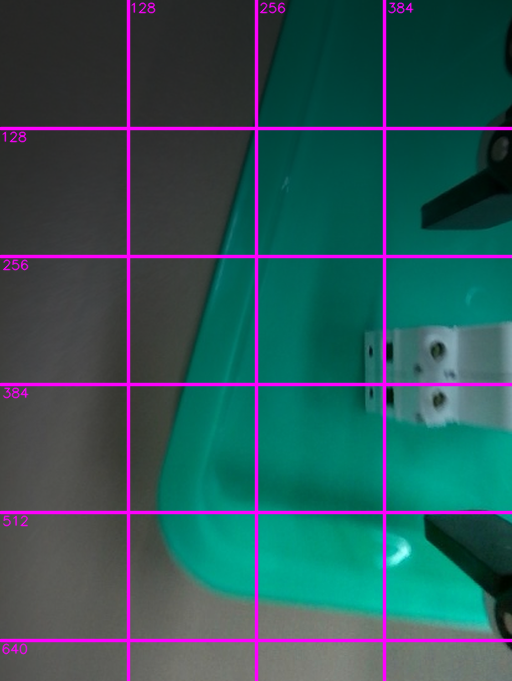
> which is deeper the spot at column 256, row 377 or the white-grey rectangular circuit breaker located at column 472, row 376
spot at column 256, row 377
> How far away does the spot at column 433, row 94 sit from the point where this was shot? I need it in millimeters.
220
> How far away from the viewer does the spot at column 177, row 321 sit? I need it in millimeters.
183
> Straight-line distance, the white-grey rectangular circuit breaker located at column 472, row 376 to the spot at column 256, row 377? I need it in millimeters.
79
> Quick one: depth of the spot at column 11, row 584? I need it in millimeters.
164
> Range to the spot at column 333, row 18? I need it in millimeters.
205
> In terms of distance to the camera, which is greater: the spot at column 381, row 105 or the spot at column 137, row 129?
spot at column 381, row 105
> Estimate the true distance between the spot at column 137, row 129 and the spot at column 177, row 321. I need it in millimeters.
74
